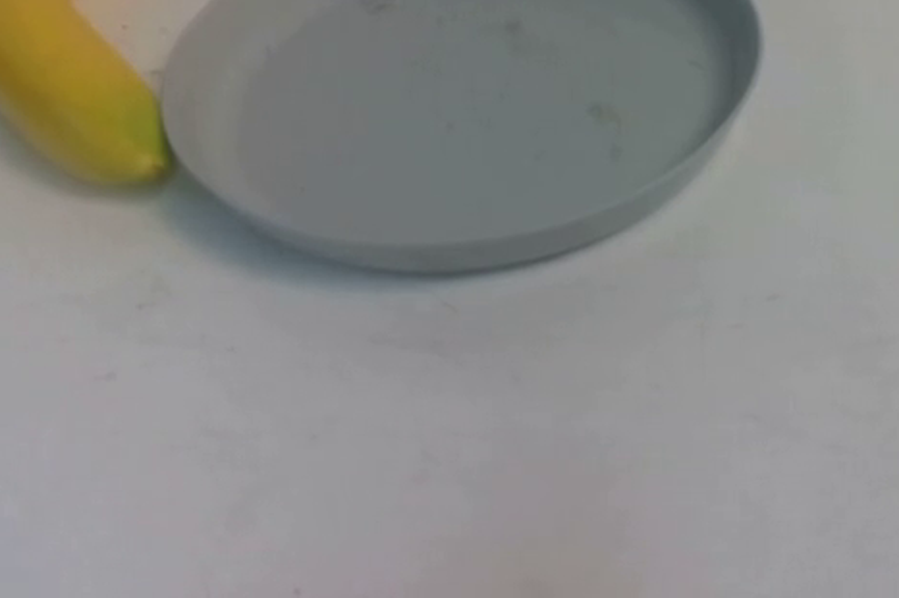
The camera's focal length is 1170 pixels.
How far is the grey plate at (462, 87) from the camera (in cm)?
37.6
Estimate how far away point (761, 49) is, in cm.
39.0
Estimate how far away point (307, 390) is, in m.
0.304
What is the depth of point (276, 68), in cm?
40.7
